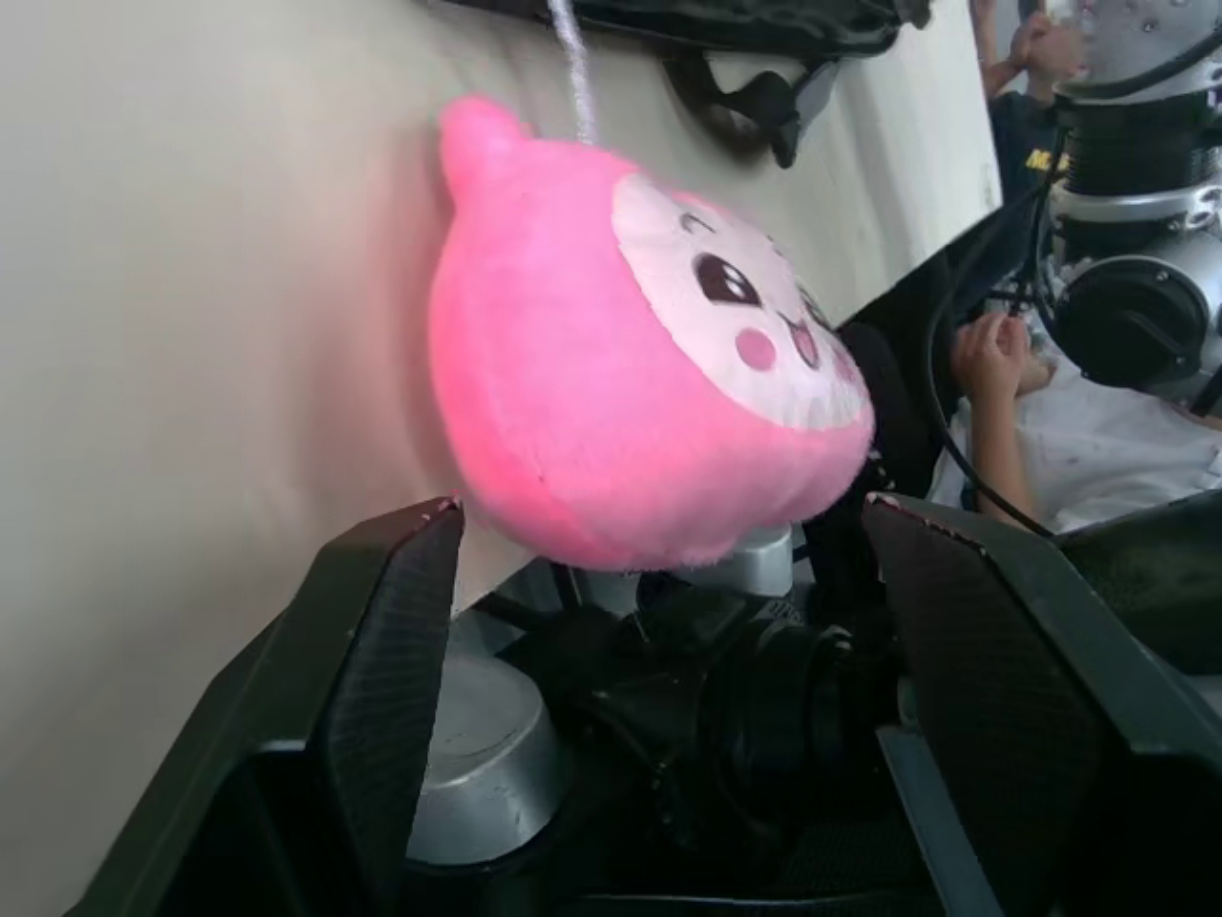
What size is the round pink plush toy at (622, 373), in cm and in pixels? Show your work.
Actual span ≈ 8.7 cm
Opposite edges: (432, 292), (856, 473)
Span in pixels = √((856 - 432)² + (473 - 292)²) = 461 px
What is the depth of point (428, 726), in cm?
8.5
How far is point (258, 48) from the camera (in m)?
0.124
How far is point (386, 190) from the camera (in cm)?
14.0
